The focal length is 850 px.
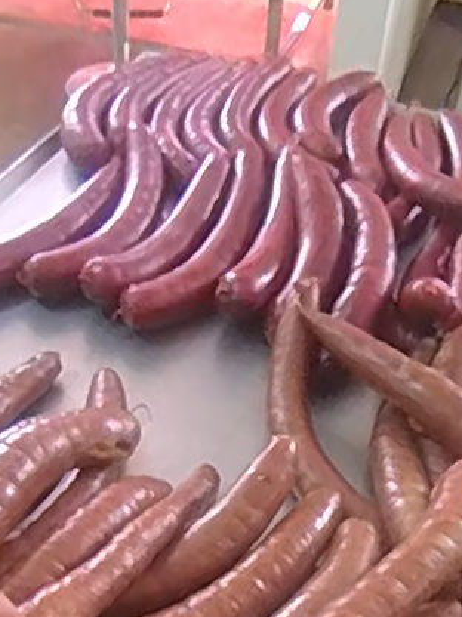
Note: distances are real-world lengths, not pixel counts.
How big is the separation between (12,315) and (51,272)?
0.062 m

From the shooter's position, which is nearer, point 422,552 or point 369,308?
point 422,552

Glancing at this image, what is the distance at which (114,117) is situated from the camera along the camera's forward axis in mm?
1026

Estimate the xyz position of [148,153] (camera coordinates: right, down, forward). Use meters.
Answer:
(-0.091, -0.170, 0.953)

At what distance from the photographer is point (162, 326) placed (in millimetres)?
780

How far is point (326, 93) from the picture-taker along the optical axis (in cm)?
110.6

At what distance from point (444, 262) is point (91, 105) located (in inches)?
19.17

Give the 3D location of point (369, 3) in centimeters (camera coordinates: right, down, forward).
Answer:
(30.4, -66.8, 195.3)

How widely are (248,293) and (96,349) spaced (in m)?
0.155

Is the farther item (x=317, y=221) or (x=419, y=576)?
(x=317, y=221)

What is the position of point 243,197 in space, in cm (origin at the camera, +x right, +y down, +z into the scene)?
(1.3, -11.4, 89.6)

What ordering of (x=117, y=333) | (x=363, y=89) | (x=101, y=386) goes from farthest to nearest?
(x=363, y=89), (x=117, y=333), (x=101, y=386)

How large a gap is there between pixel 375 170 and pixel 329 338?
0.340 metres

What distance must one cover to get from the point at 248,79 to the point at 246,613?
2.623 feet

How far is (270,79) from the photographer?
1.132 metres

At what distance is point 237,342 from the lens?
30.93 inches

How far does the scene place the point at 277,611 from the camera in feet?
1.581

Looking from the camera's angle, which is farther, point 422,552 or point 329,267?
point 329,267

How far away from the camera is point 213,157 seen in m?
0.950

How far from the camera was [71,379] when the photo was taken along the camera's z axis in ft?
2.372

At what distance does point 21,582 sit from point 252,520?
0.151 meters

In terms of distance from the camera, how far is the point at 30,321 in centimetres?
81.4

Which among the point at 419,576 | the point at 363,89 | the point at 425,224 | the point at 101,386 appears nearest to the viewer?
the point at 419,576
